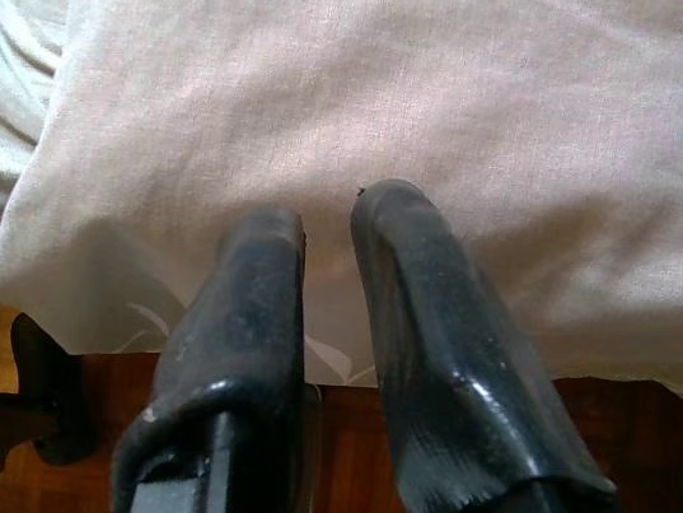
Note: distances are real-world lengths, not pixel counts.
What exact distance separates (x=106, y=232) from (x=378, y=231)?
0.379 ft

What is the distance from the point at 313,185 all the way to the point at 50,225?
0.09 metres

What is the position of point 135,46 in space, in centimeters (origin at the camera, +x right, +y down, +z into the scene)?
(-6.1, -6.2, 14.8)

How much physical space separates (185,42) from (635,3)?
0.407 ft

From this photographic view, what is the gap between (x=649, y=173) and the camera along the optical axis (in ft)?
0.46

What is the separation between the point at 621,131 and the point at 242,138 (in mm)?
104

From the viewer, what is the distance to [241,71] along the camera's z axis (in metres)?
0.14

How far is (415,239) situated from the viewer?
0.07 metres

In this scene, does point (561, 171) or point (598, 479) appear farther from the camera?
point (561, 171)

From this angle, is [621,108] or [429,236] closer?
[429,236]

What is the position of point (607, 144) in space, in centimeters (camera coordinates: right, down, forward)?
(7.2, -3.0, 14.0)

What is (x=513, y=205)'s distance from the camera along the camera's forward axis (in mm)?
139

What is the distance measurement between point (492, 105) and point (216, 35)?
7.9 centimetres

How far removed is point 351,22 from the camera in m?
0.14

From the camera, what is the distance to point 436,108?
14.1 cm

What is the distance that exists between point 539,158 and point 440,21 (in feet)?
0.15

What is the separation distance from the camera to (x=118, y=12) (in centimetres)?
14.8

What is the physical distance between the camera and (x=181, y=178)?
0.468ft

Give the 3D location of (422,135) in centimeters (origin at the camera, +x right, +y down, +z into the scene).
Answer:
(2.2, -3.3, 14.0)

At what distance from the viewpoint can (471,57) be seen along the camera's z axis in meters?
0.14
